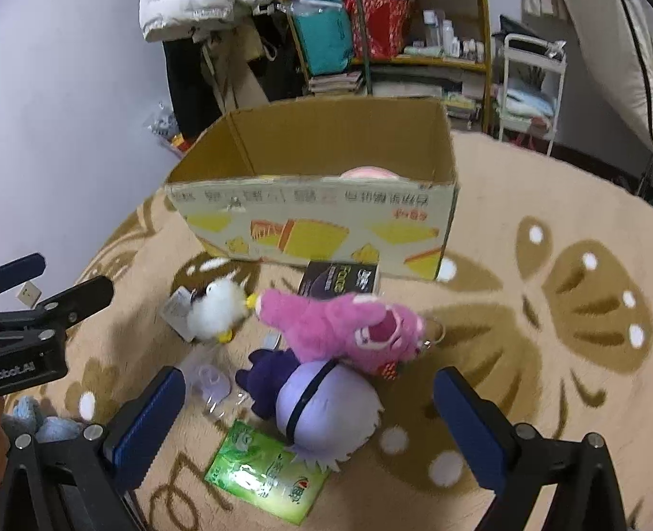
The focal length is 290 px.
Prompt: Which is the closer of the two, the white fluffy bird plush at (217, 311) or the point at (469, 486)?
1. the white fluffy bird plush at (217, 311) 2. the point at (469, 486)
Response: 2

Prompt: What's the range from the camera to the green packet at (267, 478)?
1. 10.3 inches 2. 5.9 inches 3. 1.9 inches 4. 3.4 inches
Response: 2

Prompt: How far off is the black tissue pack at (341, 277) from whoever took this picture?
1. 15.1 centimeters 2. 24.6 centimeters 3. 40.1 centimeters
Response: 2

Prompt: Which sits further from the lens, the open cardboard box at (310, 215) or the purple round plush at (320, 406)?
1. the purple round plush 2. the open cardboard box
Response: 2

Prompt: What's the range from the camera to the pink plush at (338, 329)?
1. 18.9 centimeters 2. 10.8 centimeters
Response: 1

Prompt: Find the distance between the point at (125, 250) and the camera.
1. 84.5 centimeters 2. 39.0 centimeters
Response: 2

